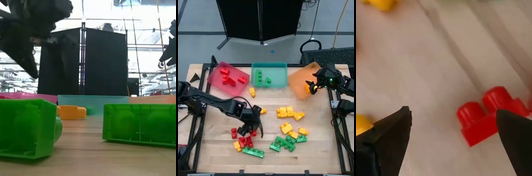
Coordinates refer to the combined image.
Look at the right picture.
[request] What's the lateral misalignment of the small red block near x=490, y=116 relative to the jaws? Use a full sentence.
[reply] The TCP must translate sideways to align with the small red block near x=490, y=116, by 0.036 m right.
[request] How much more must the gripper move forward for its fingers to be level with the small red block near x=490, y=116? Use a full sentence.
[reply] Only counting the approach direction, the small red block near x=490, y=116 is forward of the fingertip plane by 0.036 m.
